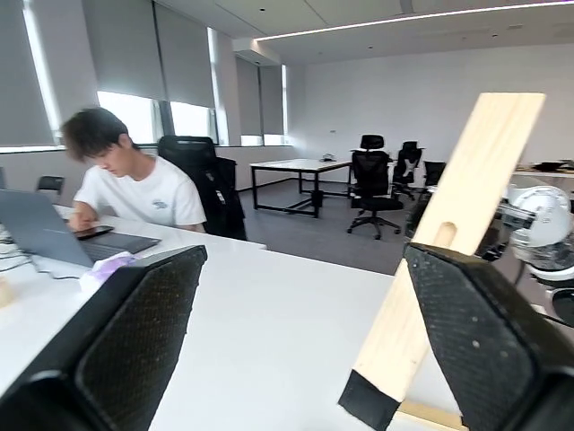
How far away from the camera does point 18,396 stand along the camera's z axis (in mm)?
42

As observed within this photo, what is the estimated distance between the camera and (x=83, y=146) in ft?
3.137

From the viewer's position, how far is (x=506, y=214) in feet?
1.000

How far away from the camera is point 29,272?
748 millimetres

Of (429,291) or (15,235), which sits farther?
(15,235)

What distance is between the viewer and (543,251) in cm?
31.2

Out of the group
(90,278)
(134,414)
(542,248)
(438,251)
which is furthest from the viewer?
(90,278)

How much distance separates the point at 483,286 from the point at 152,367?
3.09 inches

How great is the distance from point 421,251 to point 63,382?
91 millimetres

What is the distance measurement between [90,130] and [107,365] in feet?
3.916

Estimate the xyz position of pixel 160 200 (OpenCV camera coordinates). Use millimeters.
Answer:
(-560, -136, 1128)

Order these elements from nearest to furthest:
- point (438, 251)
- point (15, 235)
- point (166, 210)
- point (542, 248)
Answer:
point (438, 251) < point (542, 248) < point (15, 235) < point (166, 210)

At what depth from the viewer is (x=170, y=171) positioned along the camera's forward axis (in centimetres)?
113.0

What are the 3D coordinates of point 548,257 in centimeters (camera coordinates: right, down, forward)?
(29.2, 2.7, 31.4)

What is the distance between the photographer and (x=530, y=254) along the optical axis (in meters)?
0.320

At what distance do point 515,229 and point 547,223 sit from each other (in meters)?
0.031

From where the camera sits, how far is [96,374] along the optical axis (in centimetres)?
4.9

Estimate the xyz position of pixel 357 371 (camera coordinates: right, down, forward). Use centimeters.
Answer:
(4.4, 10.0, 19.8)

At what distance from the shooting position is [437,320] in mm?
76

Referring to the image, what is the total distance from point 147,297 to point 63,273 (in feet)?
2.997

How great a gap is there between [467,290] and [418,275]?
0.085 feet

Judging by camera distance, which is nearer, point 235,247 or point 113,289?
point 113,289

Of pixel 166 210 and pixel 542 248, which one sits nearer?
pixel 542 248
